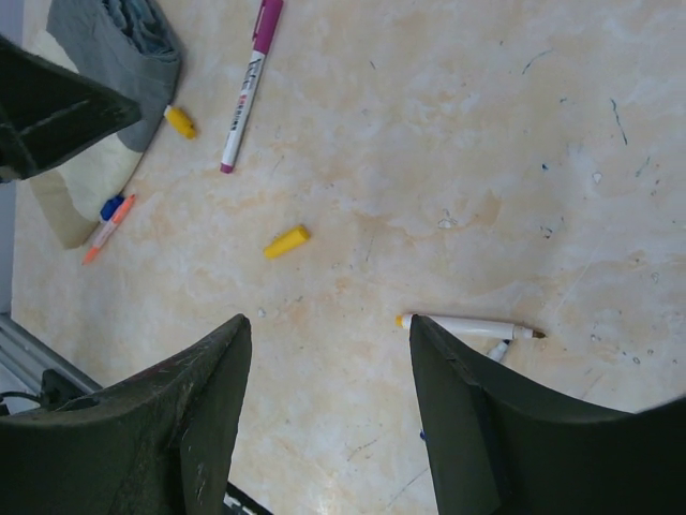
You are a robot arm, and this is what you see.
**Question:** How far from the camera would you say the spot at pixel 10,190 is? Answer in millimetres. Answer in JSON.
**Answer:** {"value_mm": 636}

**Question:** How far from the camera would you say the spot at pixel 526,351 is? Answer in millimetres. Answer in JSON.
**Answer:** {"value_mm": 236}

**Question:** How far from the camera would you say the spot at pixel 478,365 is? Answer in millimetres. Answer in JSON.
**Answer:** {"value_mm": 93}

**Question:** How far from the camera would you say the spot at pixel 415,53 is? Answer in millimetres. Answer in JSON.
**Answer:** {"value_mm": 265}

